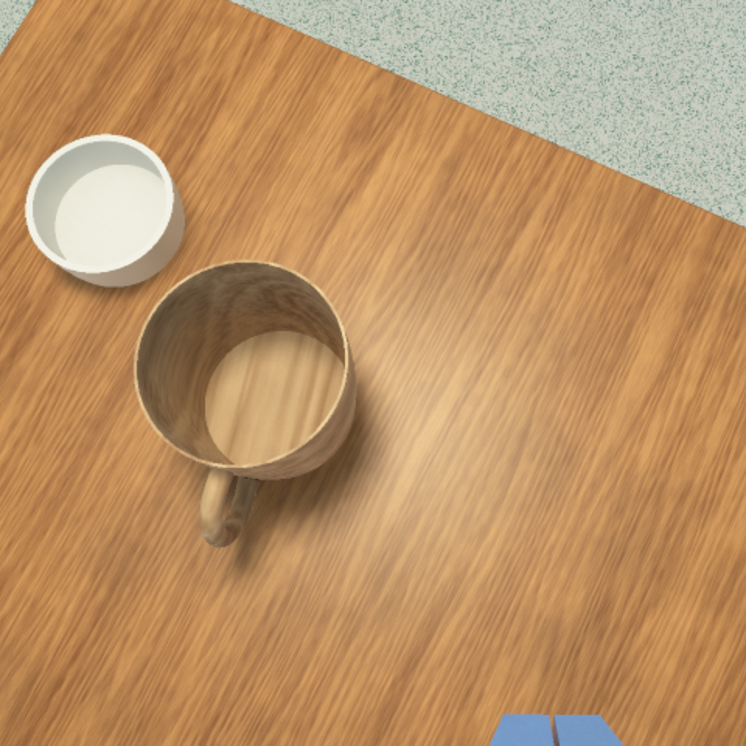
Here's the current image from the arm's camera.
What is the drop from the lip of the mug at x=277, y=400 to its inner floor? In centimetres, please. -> 8.6 cm
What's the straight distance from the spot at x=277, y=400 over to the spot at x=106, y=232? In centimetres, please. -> 13.0 cm
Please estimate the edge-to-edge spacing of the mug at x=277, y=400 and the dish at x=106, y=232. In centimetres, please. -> 5.3 cm
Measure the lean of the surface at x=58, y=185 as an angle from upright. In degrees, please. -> 5°
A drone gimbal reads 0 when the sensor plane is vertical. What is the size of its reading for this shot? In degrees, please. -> 75°
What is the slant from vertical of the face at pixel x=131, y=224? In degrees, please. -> 90°
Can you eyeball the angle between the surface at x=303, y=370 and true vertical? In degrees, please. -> 90°
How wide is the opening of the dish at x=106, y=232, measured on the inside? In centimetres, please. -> 6.8 cm
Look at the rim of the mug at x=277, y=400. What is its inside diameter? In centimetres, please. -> 8.9 cm
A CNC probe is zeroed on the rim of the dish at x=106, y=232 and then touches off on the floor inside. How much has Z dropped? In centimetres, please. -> 2.5 cm
